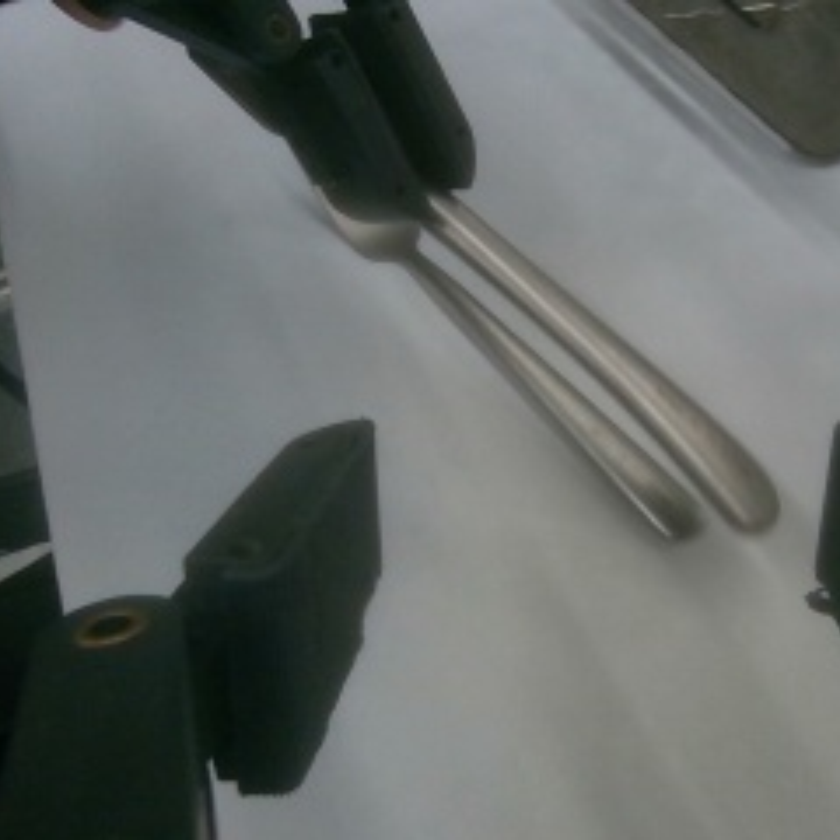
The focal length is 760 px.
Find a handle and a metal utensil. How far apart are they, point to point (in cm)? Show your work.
Handle: at (477, 239), depth ≈ 17.0 cm
Metal utensil: at (617, 446), depth ≈ 20.6 cm
Gap across the image ≈ 5.9 cm
Depth gap = 20.6 − 17.0 = 3.6 cm
Total distance = √(gap across the image² + depth gap²) = √(5.9² + 3.6²) = 6.9 cm
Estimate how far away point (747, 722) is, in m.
0.17
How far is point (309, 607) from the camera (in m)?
0.07
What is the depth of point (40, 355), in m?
0.24
